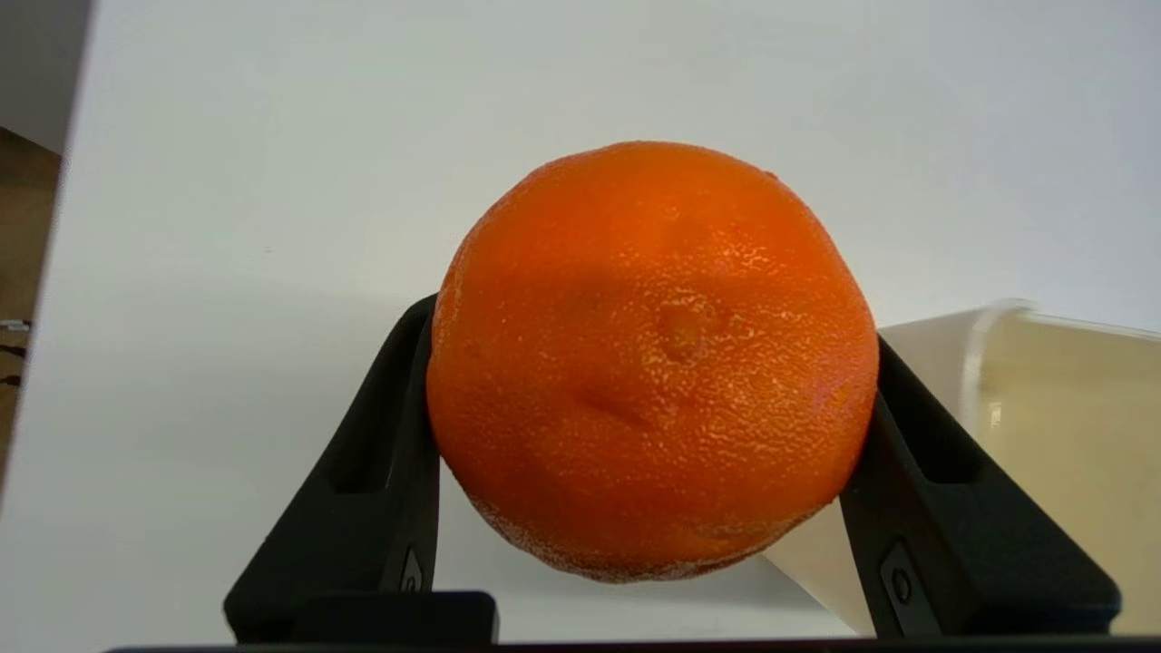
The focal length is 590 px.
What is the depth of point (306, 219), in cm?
24.2
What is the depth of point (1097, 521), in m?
0.211
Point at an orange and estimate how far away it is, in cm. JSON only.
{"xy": [655, 368], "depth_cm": 6.9}
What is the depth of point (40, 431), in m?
0.224
